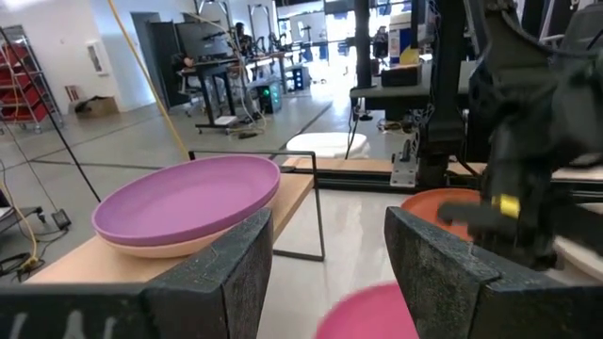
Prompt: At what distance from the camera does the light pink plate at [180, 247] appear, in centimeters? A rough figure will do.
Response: 26 centimeters

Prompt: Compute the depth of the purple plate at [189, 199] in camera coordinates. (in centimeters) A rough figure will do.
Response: 36 centimeters

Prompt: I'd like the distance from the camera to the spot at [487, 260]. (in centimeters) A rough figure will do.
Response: 7 centimeters

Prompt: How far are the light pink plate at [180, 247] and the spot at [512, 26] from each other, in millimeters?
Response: 394 millimeters

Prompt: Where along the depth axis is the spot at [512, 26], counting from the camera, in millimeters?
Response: 318 millimeters

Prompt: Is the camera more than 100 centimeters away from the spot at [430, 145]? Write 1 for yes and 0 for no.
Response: 0

